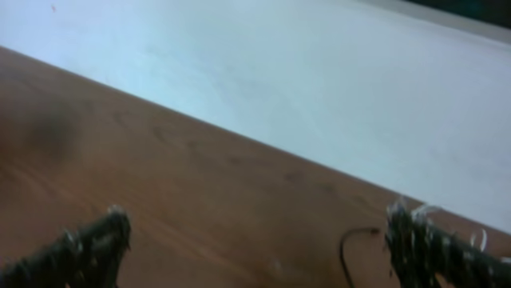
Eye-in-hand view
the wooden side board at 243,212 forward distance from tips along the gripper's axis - 31.4 centimeters
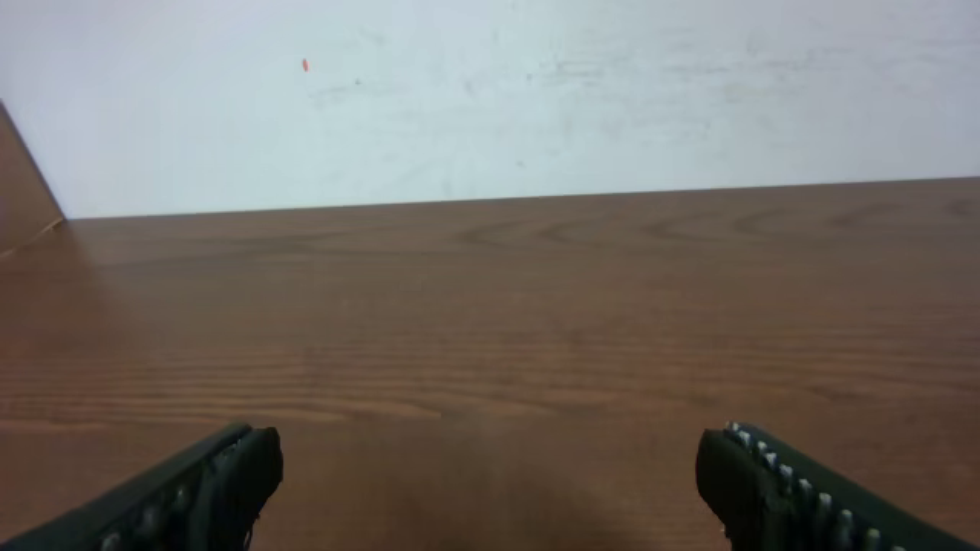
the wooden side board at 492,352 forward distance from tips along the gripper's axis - 24.0 centimeters
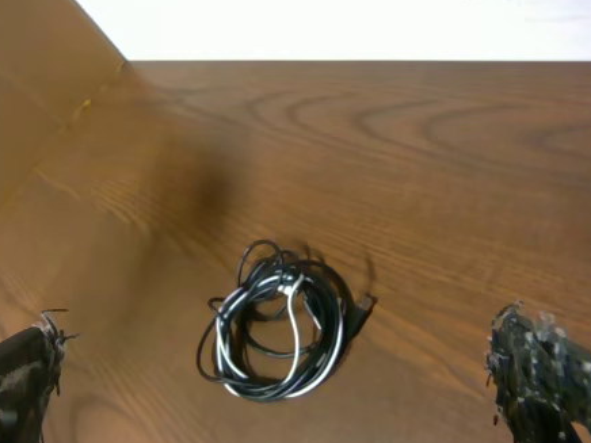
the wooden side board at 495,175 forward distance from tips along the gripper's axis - 31.7 centimeters
